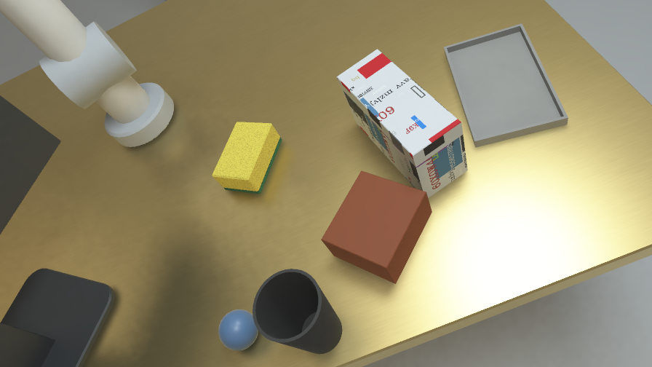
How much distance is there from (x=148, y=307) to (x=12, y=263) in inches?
11.27

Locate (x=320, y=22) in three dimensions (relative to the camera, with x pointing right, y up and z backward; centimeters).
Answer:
(-0.9, 26.8, -76.5)

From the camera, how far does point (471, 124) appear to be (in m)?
0.552

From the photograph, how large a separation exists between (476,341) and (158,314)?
723 mm

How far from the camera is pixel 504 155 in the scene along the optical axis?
53.0 cm

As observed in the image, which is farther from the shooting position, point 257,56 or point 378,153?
point 257,56

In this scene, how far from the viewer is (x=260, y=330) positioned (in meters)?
0.411

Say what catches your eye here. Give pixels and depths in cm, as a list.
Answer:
- box (378, 225): 48.2 cm
- sponge (247, 157): 60.5 cm
- tray (503, 87): 57.6 cm

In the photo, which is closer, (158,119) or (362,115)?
(362,115)

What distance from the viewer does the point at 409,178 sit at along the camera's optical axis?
1.767ft

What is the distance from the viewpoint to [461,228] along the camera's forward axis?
0.502 m

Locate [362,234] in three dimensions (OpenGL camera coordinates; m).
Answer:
(0.038, -0.054, -0.483)

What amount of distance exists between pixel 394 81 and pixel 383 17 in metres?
0.250

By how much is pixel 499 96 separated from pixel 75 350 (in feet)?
2.010

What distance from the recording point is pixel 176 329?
1.809ft

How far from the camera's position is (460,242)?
494mm

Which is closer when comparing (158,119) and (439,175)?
(439,175)

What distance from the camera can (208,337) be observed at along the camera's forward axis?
0.532 m
